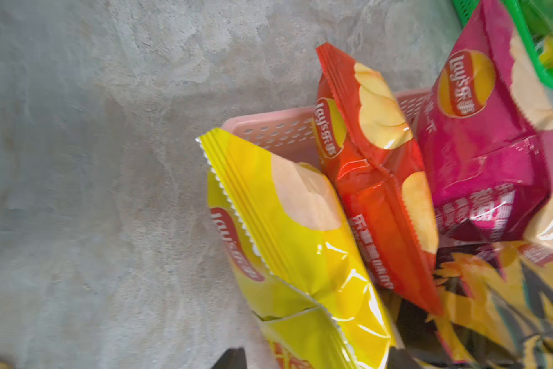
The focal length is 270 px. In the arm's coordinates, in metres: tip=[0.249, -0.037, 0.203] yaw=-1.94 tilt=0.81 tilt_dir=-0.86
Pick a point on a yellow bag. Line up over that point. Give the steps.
Yellow bag: pixel (297, 243)
Where the gripper would land: (278, 333)
Offset right in the picture ≈ -0.003 m
Offset up in the picture ≈ 0.038 m
Picture right, in the arm's axes = (cos(yaw), sin(yaw)) = (cos(-1.94), sin(-1.94)) = (-0.361, -0.933)
Picture up, in the arm's axes = (-sin(yaw), cos(yaw)) = (0.933, -0.361)
Move = offset right × picture right + offset up × picture up = -0.003 × (-0.361, -0.933) + 0.038 × (0.933, -0.361) = (0.037, -0.011) m
Target = tip + move = (0.249, -0.037) + (0.037, -0.011) = (0.286, -0.048) m
Distance to move = √(0.037² + (-0.011)²) = 0.039 m
Lined up before moving (within 0.02 m)? 0.039 ≥ 0.02, so no
